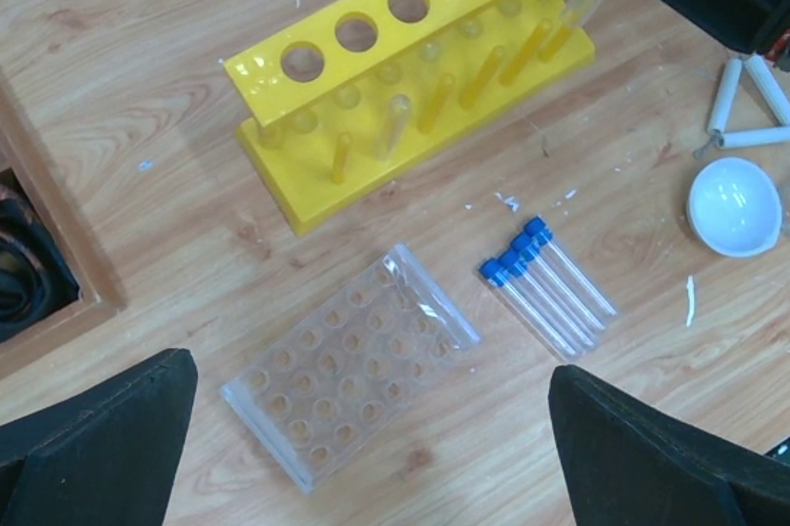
### Estimate the true distance between the white bowl @ (734, 209) and the yellow test-tube rack @ (465, 55). Round it.
0.21 meters

### Planning a pinch grasp: is the white bowl @ (734, 209) narrower than the 0.03 meters finger gap?
nope

